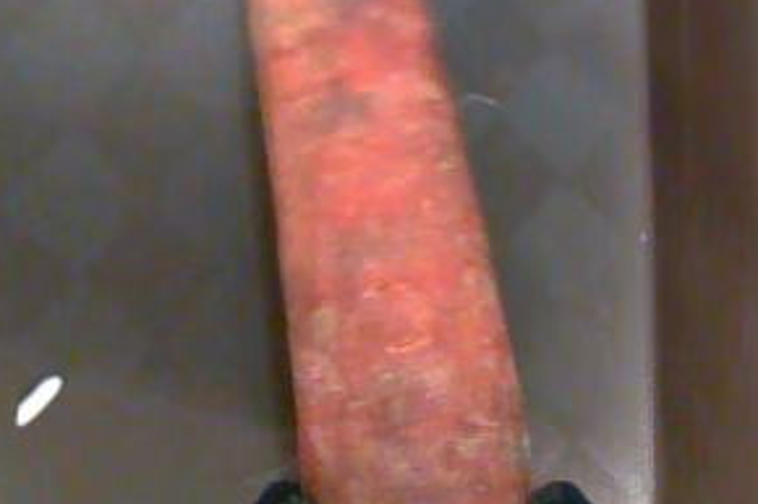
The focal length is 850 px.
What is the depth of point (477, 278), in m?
0.097
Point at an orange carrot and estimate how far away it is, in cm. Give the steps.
Pixel: (409, 393)
Edge pixels: (280, 237), (480, 218)
Size in the image = sqrt((480 - 280)**2 + (237 - 218)**2) = 201 px
Physical size ~ 2.3 cm
Depth = focal length * physical size / size in the image = 850 * 2.3 / 201 = 9.7 cm
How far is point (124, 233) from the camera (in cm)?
10.4
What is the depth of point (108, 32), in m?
0.103
